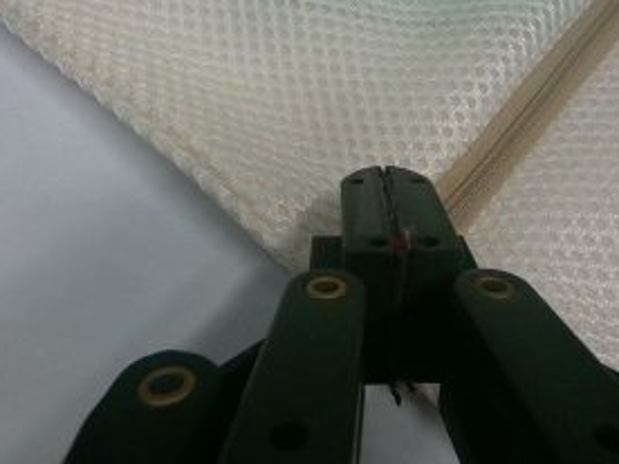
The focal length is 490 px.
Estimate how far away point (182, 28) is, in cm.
13.2
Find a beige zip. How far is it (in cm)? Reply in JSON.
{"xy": [467, 187], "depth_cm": 10.8}
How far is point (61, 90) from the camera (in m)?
0.12
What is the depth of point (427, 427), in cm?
9.4
